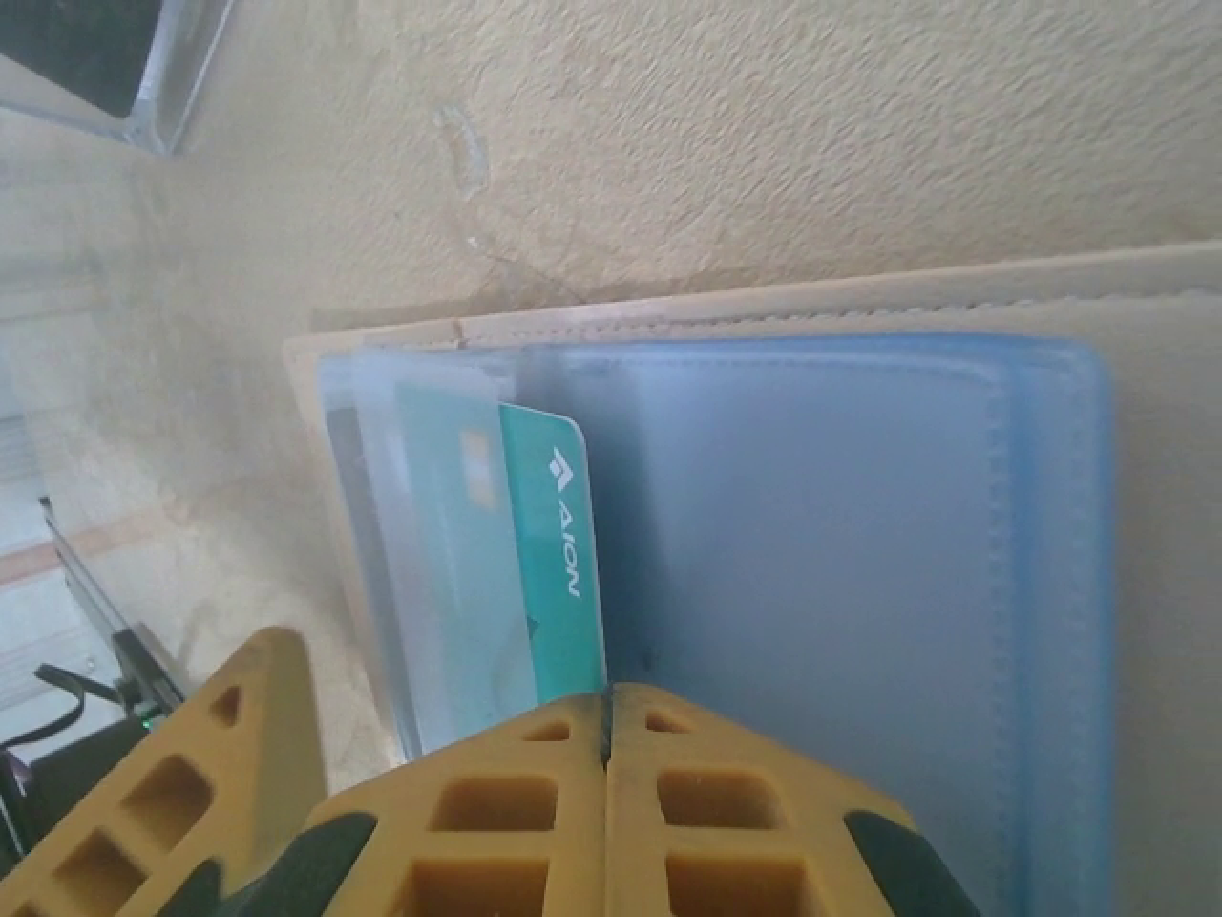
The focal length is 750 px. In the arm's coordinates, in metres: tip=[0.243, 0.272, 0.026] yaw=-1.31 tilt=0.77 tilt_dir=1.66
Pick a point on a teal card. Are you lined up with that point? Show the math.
Teal card: pixel (545, 575)
Going straight down, the gripper lands at: (681, 676)
Error right in the image ≈ -0.019 m
Error up in the image ≈ 0.011 m
Image right, in the arm's axes = (cos(yaw), sin(yaw)) = (cos(-1.31), sin(-1.31)) = (0.258, -0.966)
Image up, in the arm's axes = (-sin(yaw), cos(yaw)) = (0.966, 0.258)
Move = error right × image right + error up × image up = -0.019 × (0.258, -0.966) + 0.011 × (0.966, 0.258) = (0.006, 0.021) m
Target = tip + move = (0.243, 0.272) + (0.006, 0.021) = (0.249, 0.293) m
Length of the move = √(0.006² + 0.021²) = 0.022 m
Lined up (within 0.02 m)? 0.022 ≥ 0.02, so no
